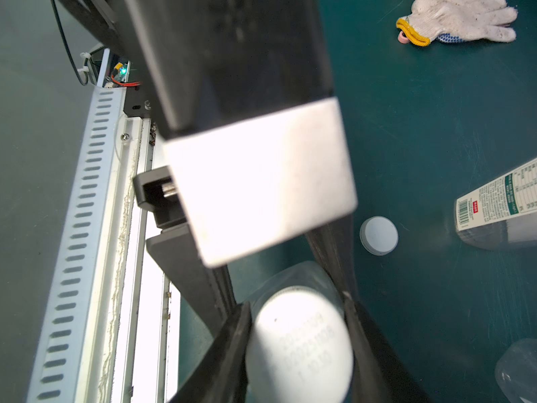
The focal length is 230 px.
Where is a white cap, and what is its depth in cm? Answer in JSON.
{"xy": [378, 232], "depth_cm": 25.8}
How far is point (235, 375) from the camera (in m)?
0.070
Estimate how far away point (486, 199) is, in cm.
23.1
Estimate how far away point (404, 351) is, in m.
0.227
